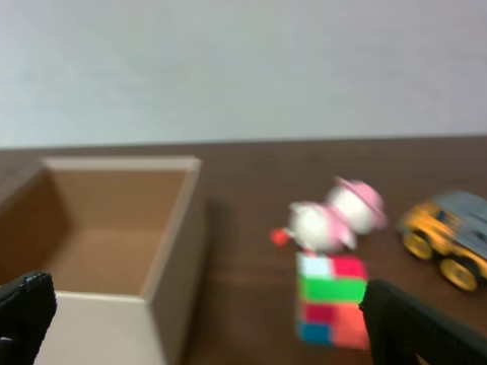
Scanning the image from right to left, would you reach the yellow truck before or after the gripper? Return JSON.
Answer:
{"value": "before"}
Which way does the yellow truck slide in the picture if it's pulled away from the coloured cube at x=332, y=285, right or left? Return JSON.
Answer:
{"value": "right"}
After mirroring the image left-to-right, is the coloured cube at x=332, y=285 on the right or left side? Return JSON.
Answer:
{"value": "left"}
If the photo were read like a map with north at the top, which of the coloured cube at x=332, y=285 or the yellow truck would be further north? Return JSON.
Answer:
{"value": "the yellow truck"}
